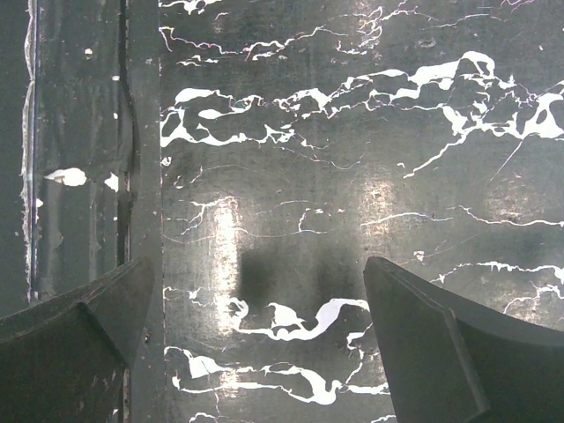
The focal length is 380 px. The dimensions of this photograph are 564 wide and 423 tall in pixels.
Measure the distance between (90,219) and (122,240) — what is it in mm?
28

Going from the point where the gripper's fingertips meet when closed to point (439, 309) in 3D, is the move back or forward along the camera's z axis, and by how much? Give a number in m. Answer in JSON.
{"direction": "back", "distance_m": 0.059}

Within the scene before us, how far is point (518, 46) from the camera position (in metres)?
0.241

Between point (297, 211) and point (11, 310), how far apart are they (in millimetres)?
208

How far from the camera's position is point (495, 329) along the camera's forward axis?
0.076 meters

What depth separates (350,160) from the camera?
0.243m

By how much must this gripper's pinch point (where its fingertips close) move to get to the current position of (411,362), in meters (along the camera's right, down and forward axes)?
(0.044, 0.020, -0.044)

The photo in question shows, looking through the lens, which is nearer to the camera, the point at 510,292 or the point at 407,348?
the point at 407,348

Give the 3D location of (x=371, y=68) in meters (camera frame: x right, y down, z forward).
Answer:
(0.057, -0.091, 0.247)

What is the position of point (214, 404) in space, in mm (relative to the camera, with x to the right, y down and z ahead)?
(-43, 122, 237)

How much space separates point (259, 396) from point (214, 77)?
208 millimetres

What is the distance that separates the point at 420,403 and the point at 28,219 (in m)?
0.267

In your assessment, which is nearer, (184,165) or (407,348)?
(407,348)

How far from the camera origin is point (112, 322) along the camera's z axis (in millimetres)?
106

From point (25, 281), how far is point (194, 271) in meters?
0.120

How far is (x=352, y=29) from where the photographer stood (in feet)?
0.821

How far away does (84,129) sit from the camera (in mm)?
262

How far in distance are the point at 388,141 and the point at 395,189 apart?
31 millimetres

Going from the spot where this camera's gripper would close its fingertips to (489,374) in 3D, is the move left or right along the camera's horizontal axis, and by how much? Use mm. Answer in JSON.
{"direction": "right", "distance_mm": 47}

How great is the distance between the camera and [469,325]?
0.079 meters

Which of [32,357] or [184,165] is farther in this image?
[184,165]

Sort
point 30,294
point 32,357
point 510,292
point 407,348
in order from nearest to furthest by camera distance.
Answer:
point 32,357, point 407,348, point 510,292, point 30,294

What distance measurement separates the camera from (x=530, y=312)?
22.8cm

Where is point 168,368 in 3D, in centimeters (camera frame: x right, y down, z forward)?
(-7.3, 10.2, 24.1)

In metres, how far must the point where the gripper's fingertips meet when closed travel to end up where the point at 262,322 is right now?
0.103

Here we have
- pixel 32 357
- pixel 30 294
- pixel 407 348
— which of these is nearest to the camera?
pixel 32 357

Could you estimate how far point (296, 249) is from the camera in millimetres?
241
